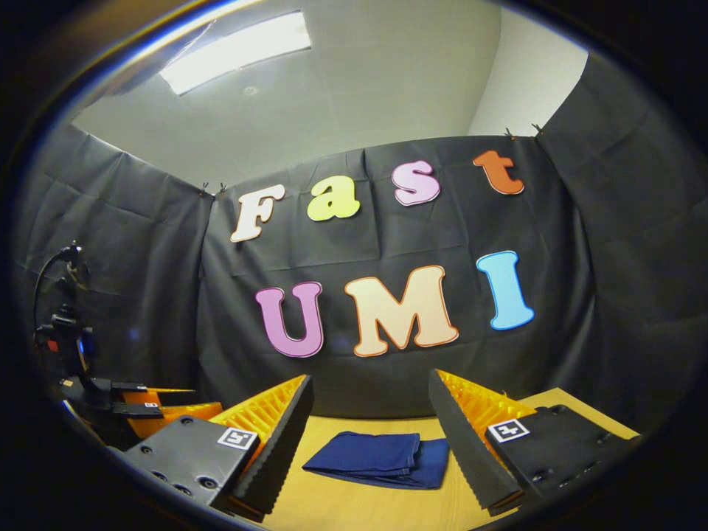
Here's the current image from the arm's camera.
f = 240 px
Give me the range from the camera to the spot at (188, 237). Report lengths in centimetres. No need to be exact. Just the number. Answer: 95
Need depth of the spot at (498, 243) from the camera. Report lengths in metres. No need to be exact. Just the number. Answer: 0.75
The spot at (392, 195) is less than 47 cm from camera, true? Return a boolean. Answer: False
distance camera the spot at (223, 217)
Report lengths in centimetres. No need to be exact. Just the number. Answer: 110
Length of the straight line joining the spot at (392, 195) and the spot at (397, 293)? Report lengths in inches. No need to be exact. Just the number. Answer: 18
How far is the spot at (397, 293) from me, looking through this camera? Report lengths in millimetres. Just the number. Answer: 802
